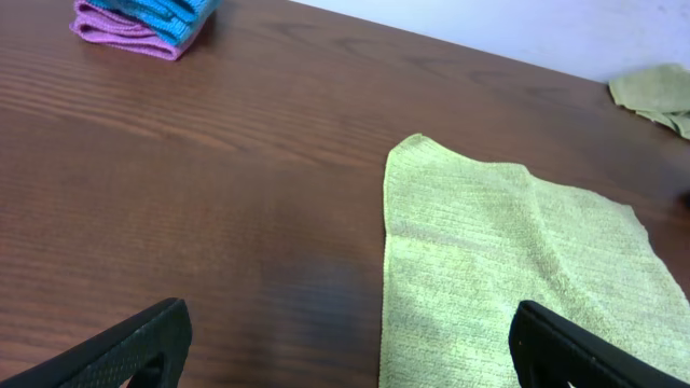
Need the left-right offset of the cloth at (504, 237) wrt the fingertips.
right by 14.0 cm
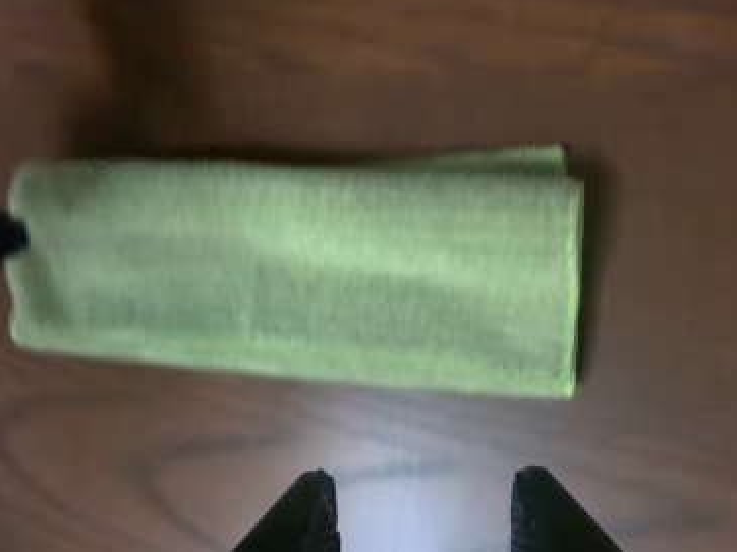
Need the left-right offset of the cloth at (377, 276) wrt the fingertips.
left by 1.9 cm
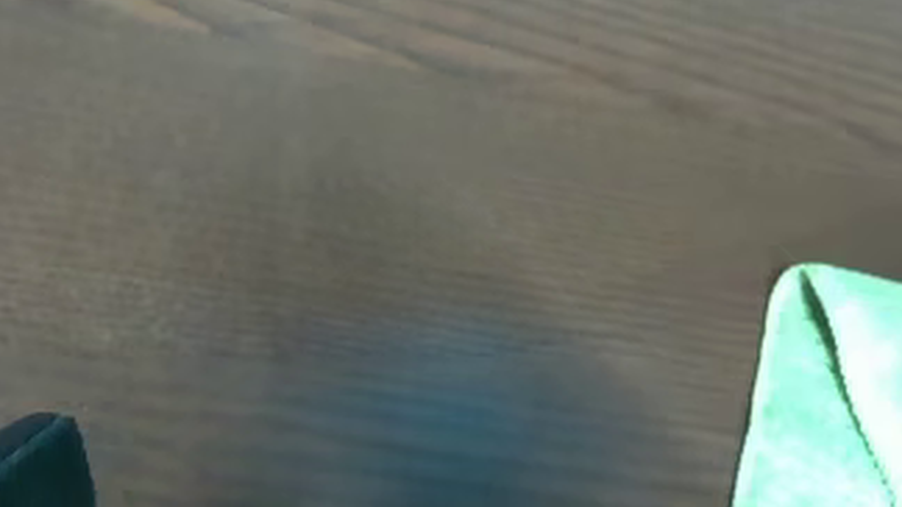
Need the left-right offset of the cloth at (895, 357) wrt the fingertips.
right by 12.2 cm
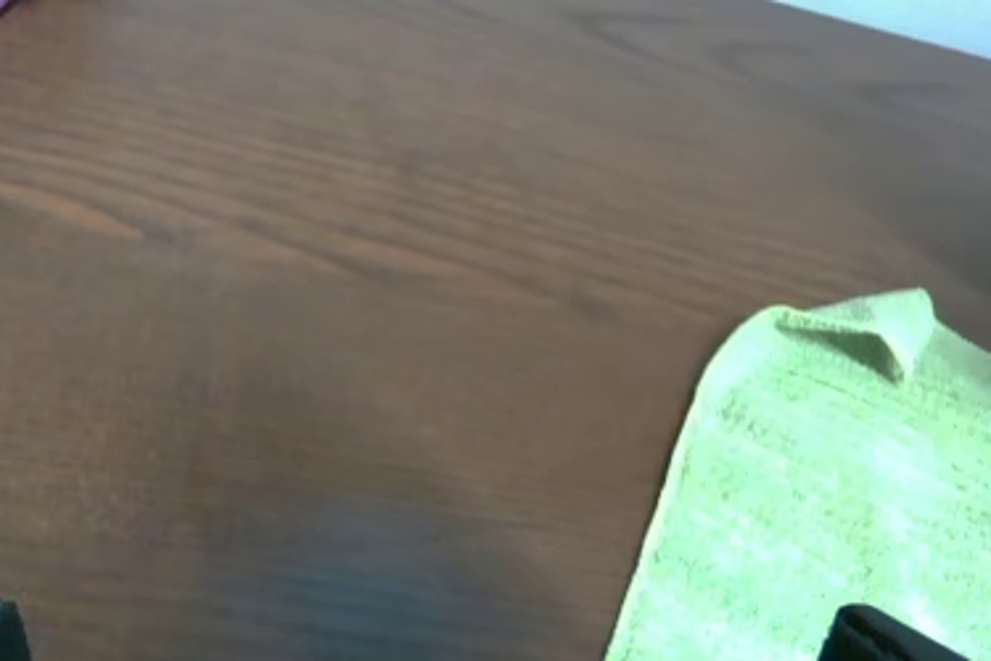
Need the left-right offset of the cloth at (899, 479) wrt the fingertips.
right by 18.0 cm
